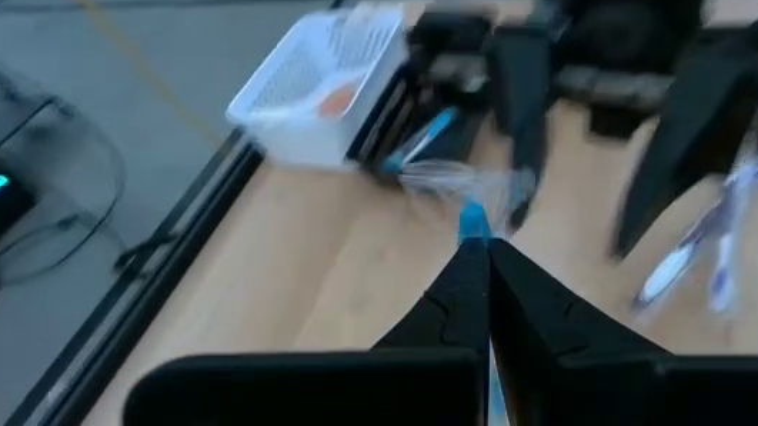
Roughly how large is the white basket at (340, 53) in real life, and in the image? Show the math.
Real size ≈ 20.8 cm
Edge pixels: (276, 160), (355, 9)
Apparent size = √((355 − 276)² + (160 − 9)²) = 170 px
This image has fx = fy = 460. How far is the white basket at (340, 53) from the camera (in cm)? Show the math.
Depth = focal length × real size ÷ apparent size = 460 × 20.8 ÷ 170 = 56.3 cm
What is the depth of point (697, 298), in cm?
34.1
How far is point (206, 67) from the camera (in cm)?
250.0
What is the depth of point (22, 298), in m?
1.68
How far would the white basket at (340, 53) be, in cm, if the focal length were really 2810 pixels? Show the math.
Depth = focal length × real size ÷ apparent size = 2810 × 20.8 ÷ 170 = 343.8 cm
